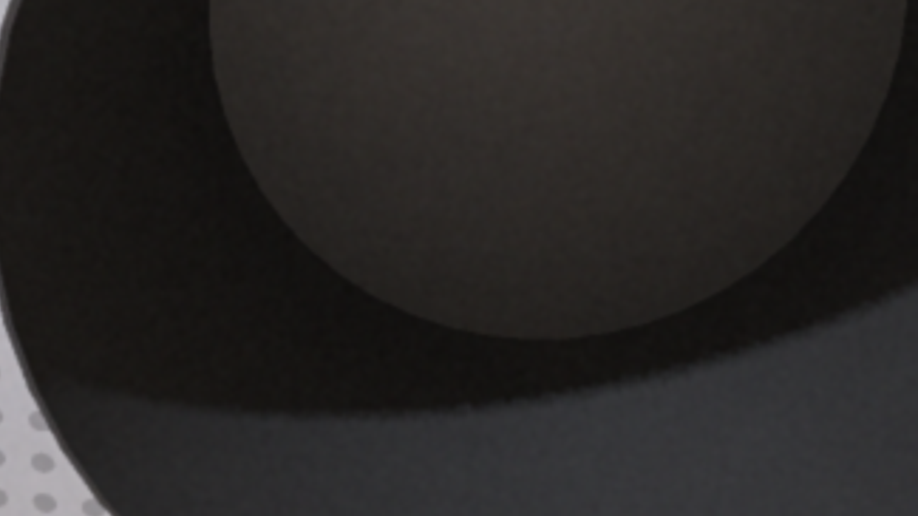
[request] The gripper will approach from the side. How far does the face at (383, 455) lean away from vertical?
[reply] around 5°
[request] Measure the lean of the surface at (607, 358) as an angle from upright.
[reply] around 6°
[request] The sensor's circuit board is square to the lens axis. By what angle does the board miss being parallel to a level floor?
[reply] around 26°
